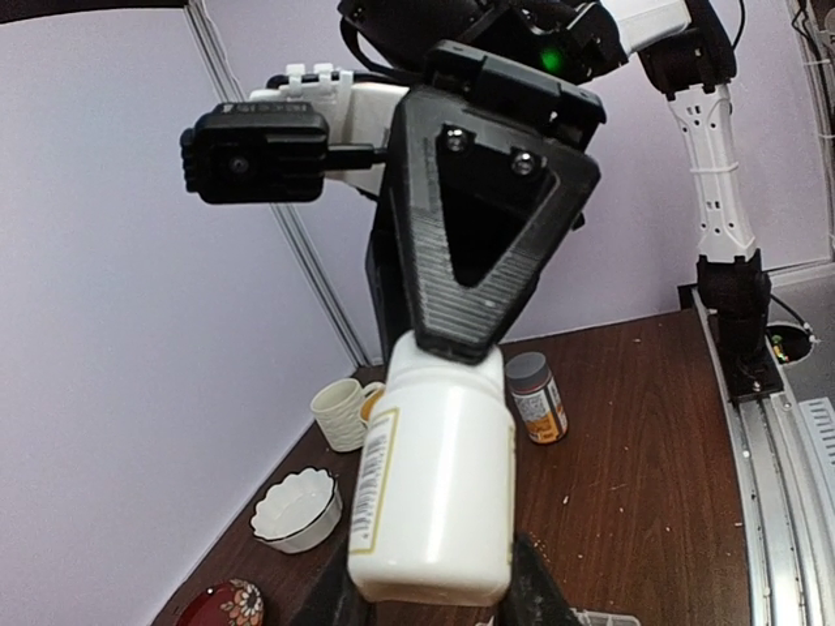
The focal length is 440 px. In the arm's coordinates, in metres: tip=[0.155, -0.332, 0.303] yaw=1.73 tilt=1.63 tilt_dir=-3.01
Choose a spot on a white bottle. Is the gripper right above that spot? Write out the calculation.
White bottle: at (431, 541)
Going straight down, the gripper lands at: (434, 554)
Error right in the image ≈ 0.009 m
Error up in the image ≈ -0.019 m (measured in the arm's xy plane; from this camera angle, the point appears above the landing spot)
Image right, in the arm's axes = (cos(yaw), sin(yaw)) = (cos(1.73), sin(1.73)) = (-0.159, 0.987)
Image up, in the arm's axes = (-sin(yaw), cos(yaw)) = (-0.987, -0.159)
Move = error right × image right + error up × image up = 0.009 × (-0.159, 0.987) + (-0.019) × (-0.987, -0.159) = (0.017, 0.012) m
Goal = tip + move = (0.155, -0.332) + (0.017, 0.012) = (0.172, -0.320) m
Length of the move = √(0.017² + 0.012²) = 0.021 m
Lined up (within 0.02 m)? 0.021 ≥ 0.02, so no
